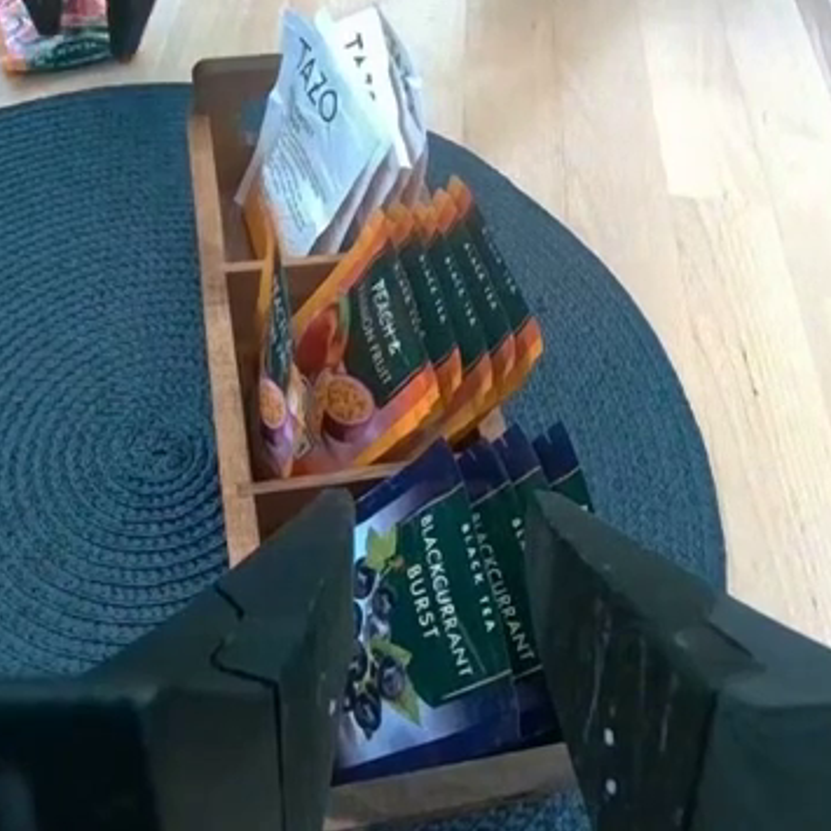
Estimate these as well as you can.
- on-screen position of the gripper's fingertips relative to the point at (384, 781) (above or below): Above.
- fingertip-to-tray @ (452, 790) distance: 6.9 centimetres.
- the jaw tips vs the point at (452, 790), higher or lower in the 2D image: Higher.
